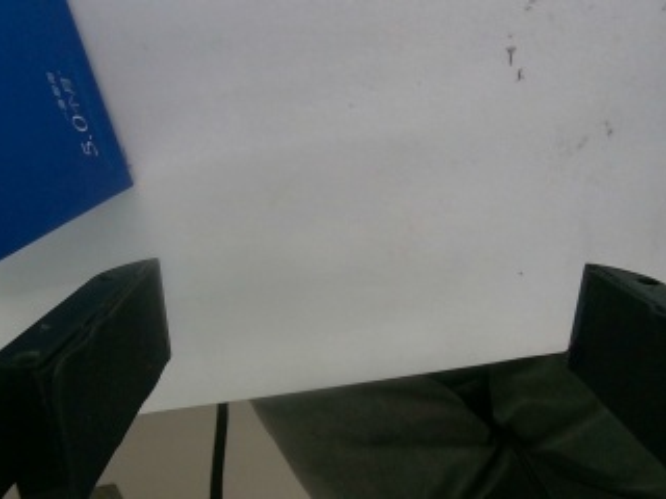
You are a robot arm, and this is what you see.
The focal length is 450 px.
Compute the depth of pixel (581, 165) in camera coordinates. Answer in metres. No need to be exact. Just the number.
0.22
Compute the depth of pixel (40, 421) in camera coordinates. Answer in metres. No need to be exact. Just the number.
0.06
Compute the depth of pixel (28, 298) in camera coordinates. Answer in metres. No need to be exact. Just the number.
0.24
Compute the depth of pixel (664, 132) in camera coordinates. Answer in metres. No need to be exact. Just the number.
0.22
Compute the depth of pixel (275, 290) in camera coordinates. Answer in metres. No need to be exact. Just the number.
0.24
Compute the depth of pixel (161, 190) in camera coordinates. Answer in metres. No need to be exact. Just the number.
0.22
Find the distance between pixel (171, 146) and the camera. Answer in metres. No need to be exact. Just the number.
0.21
